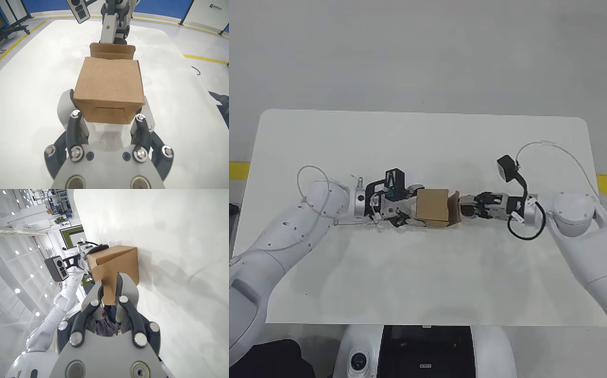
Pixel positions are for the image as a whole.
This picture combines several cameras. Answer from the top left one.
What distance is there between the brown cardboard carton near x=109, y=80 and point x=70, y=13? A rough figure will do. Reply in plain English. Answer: 3324mm
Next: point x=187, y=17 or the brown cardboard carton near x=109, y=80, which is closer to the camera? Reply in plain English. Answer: The brown cardboard carton near x=109, y=80 is nearer.
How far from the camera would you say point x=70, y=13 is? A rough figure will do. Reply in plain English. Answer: Somewhere near 2237mm.
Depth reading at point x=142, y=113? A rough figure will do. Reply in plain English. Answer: I'd estimate 91mm.
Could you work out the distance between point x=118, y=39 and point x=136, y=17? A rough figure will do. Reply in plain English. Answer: I get 3067mm.
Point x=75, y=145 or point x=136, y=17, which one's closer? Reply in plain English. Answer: That would be point x=75, y=145.
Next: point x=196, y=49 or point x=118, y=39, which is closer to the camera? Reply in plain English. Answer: Looks like point x=118, y=39.
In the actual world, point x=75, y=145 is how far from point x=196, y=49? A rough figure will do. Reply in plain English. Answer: 2447mm or so.
